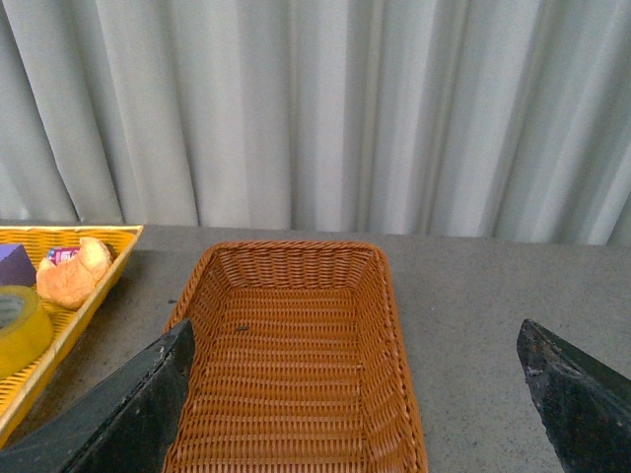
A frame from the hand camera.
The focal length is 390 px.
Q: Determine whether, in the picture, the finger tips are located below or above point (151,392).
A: above
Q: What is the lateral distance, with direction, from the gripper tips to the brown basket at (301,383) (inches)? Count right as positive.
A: -1.0
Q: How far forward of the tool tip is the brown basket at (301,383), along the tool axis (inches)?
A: 8.0
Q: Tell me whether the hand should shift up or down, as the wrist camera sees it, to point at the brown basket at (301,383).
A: down
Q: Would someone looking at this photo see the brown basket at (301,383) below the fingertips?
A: yes
